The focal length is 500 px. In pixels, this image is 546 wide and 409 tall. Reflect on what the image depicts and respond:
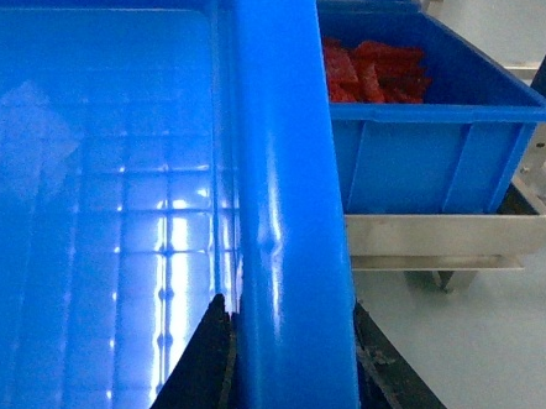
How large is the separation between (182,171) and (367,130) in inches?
16.88

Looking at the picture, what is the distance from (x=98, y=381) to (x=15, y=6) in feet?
0.70

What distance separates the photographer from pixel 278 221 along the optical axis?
0.270 ft

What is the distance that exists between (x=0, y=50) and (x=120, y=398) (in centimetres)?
19.5

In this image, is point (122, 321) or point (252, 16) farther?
point (122, 321)

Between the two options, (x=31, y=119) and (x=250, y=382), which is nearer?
(x=250, y=382)

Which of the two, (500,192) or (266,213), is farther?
(500,192)

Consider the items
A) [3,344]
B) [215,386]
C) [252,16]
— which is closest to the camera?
[215,386]

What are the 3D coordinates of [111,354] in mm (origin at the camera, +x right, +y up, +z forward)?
(-72, -66, 216)

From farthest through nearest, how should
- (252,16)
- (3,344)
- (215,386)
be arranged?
(3,344) → (252,16) → (215,386)

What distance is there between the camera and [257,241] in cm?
8.1

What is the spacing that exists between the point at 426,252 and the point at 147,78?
0.60 meters

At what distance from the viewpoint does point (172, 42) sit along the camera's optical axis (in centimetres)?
27.1

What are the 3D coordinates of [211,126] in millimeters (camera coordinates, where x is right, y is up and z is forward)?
(-31, 39, 246)

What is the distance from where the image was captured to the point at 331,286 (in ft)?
0.26

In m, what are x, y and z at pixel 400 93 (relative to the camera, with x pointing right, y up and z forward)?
(0.231, 0.203, 0.915)

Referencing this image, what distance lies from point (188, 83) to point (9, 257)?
12.4 centimetres

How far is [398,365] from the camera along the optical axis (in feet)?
0.25

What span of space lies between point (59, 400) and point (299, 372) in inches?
6.42

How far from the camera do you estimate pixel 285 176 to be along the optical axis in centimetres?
8.5

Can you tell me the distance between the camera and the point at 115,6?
0.29 metres

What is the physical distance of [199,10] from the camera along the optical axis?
0.28 meters

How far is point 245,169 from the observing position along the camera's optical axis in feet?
0.28
